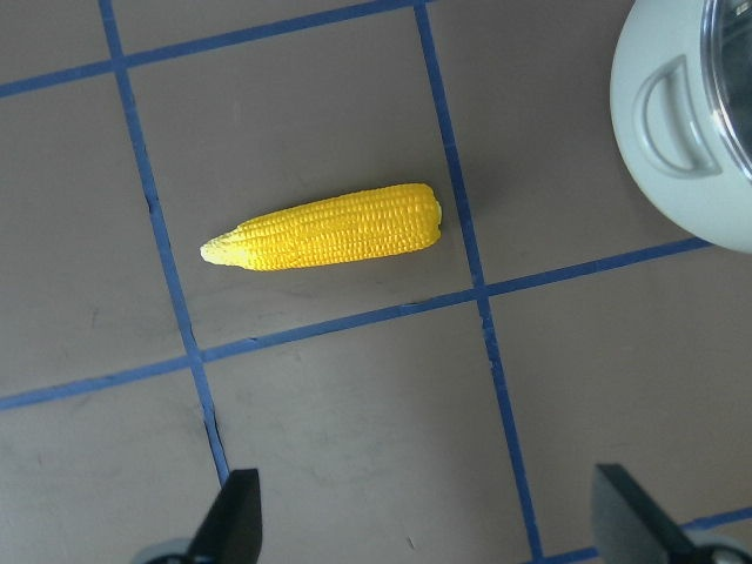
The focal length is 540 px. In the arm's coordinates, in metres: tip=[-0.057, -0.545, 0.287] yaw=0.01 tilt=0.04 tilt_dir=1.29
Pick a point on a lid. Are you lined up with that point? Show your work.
Lid: at (730, 112)
Going straight down, the gripper lands at: (390, 331)
Offset right in the image ≈ 0.190 m
Offset up in the image ≈ 0.143 m
Image right, in the arm's axes = (cos(yaw), sin(yaw)) = (cos(0.01), sin(0.01)) = (1.000, 0.010)
Image up, in the arm's axes = (-sin(yaw), cos(yaw)) = (-0.010, 1.000)
Move = offset right * image right + offset up * image up = 0.190 * (1.000, 0.010) + 0.143 * (-0.010, 1.000) = (0.189, 0.145) m
New position = tip + move = (-0.057, -0.545) + (0.189, 0.145) = (0.132, -0.400) m
Distance to move = sqrt(0.189^2 + 0.145^2) = 0.238 m
Lined up (within 0.02 m)? 0.238 >= 0.02, so no
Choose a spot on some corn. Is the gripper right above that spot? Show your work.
Corn: at (393, 220)
Going straight down, the gripper lands at: (390, 331)
Offset right in the image ≈ 0.002 m
Offset up in the image ≈ 0.089 m
Image right, in the arm's axes = (cos(yaw), sin(yaw)) = (cos(0.01), sin(0.01)) = (1.000, 0.010)
Image up, in the arm's axes = (-sin(yaw), cos(yaw)) = (-0.010, 1.000)
Move = offset right * image right + offset up * image up = 0.002 * (1.000, 0.010) + 0.089 * (-0.010, 1.000) = (0.001, 0.089) m
New position = tip + move = (-0.057, -0.545) + (0.001, 0.089) = (-0.056, -0.456) m
Distance to move = sqrt(0.001^2 + 0.089^2) = 0.089 m
Lined up (within 0.02 m)? 0.089 >= 0.02, so no
